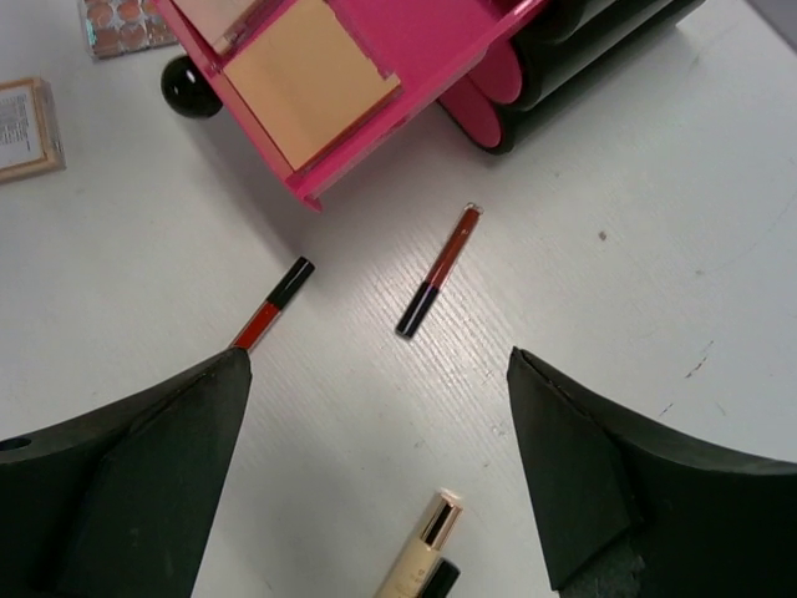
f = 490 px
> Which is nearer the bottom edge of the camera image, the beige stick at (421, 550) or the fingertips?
the beige stick at (421, 550)
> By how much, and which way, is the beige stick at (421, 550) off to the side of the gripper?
20 millimeters right
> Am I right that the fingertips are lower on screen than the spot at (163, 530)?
no
